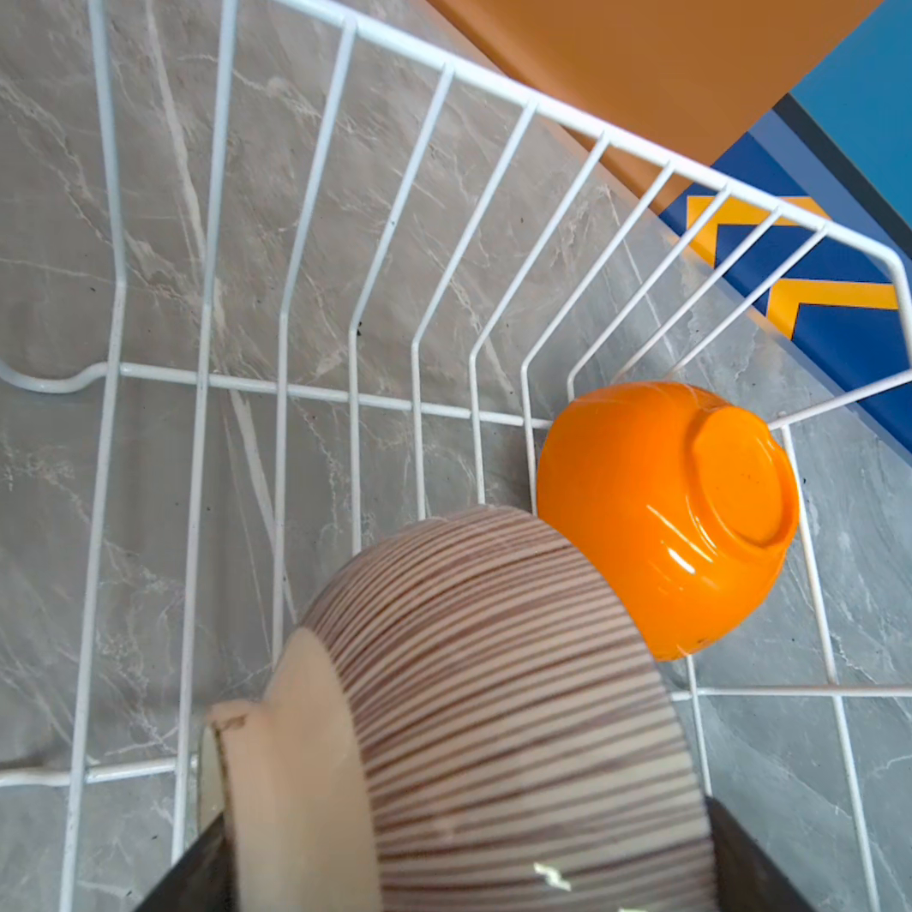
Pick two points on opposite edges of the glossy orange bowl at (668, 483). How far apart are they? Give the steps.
Actual span ≈ 10.2 cm
Edge pixels: (590, 393), (761, 602)
Span in the image = √((761 − 590)² + (602 − 393)²) = 270 px
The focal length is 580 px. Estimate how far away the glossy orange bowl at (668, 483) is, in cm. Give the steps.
Depth = focal length × actual span ÷ span in the image = 580 × 10.2 ÷ 270 = 21.9 cm
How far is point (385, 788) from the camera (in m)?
0.076
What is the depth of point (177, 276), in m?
0.219
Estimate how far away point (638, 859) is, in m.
0.072
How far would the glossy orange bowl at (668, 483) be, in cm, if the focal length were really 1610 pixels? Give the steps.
Depth = focal length × actual span ÷ span in the image = 1610 × 10.2 ÷ 270 = 60.8 cm
